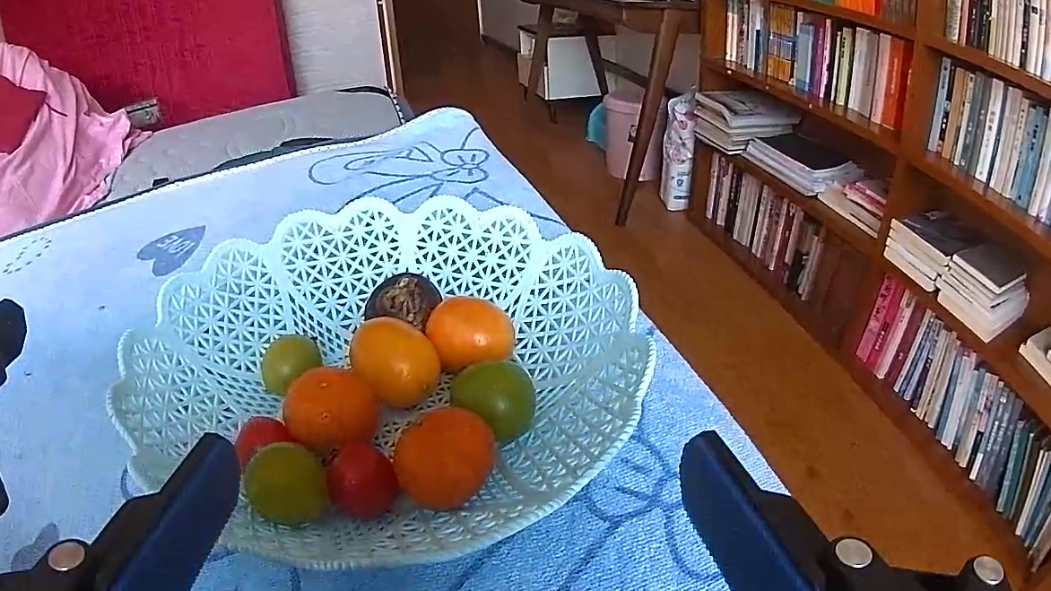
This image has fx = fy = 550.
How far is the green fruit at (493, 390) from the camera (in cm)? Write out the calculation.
Actual size ≈ 3.4 cm
Edges: (465, 368), (532, 422)
Apparent size = √((532 − 465)² + (422 − 368)²) = 86 px
Distance = focal length × actual size / apparent size = 550 × 3.4 / 86 = 21.7 cm
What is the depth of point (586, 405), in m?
0.21
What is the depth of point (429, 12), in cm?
491.0
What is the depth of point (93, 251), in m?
0.42
